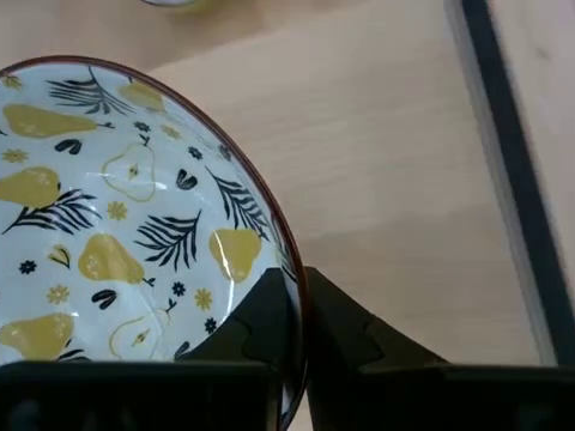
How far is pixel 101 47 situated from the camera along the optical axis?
16.28 inches

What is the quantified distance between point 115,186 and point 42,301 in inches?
1.94

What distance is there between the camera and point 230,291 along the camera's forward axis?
121mm

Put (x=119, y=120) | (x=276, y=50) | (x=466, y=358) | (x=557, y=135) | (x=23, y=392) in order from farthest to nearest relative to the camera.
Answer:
(x=557, y=135) → (x=276, y=50) → (x=466, y=358) → (x=119, y=120) → (x=23, y=392)

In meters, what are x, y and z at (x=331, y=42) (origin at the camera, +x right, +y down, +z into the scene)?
(0.023, -0.094, 0.214)

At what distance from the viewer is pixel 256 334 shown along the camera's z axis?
6.7 cm

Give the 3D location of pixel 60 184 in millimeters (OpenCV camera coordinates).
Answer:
(-79, -11, 128)

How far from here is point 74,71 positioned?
0.100m

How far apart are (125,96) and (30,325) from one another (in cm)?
8.7

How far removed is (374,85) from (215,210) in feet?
0.415

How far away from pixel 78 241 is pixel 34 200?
21 mm

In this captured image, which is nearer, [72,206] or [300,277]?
[300,277]

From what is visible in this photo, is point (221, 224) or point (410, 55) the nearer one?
point (221, 224)

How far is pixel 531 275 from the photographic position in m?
0.179

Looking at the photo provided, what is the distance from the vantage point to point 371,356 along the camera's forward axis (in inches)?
2.42

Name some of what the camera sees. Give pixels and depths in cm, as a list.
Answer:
- patterned bowl (109,228): 13.1 cm

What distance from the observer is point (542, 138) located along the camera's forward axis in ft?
1.045

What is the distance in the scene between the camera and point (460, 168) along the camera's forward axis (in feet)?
0.629
